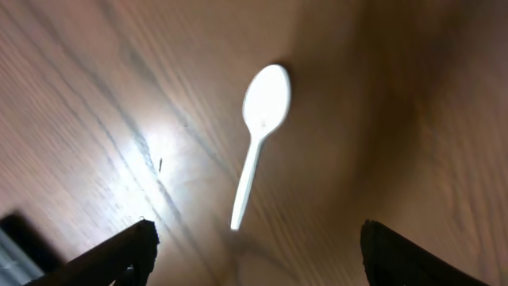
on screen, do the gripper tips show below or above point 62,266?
above
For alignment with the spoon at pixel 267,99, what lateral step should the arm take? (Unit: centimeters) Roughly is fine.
right 1
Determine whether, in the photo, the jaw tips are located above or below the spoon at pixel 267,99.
below
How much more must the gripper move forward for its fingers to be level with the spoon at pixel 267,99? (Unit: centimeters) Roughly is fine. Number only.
15
